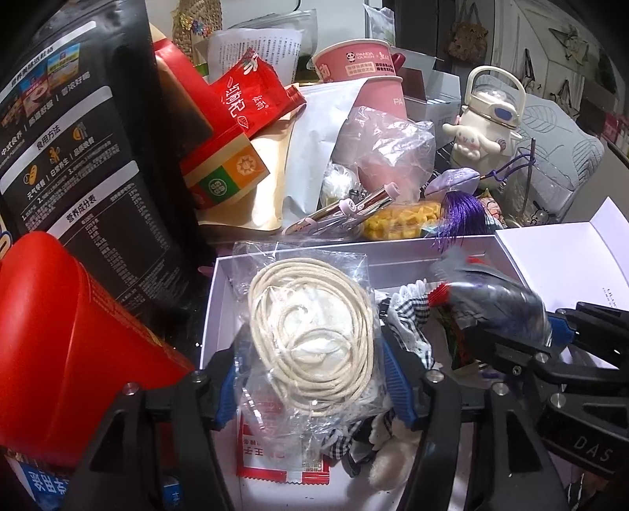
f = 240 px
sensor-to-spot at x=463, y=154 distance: 26.2 centimeters.
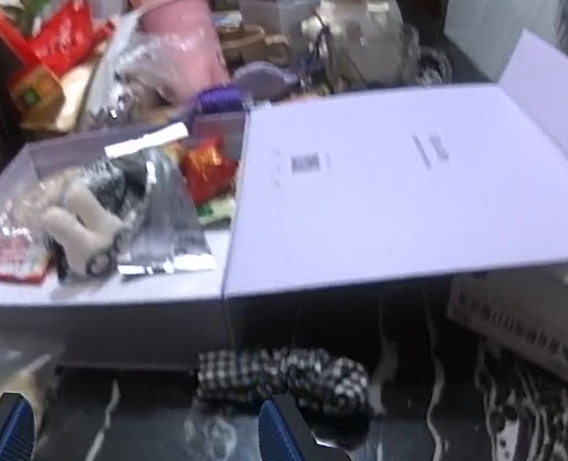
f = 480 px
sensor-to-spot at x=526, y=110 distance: 33.4 centimeters.
